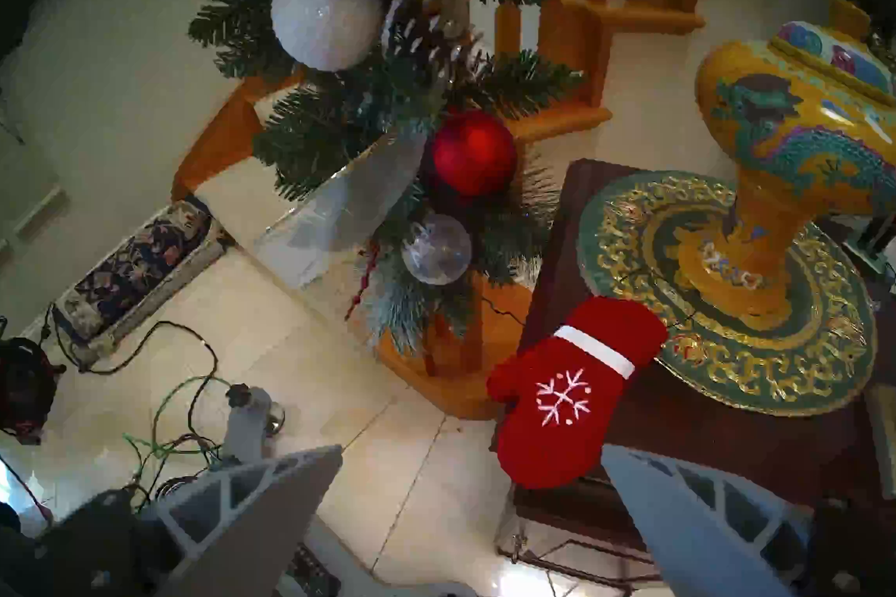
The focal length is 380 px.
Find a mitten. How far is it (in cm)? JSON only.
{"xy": [567, 382], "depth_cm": 21.2}
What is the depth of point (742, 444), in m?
0.207
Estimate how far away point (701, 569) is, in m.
0.067
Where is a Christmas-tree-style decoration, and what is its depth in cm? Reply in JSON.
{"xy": [410, 81], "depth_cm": 20.9}
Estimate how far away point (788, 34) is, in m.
0.144
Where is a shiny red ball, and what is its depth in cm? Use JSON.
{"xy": [473, 145], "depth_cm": 28.9}
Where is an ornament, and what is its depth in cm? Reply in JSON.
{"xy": [438, 256], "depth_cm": 40.5}
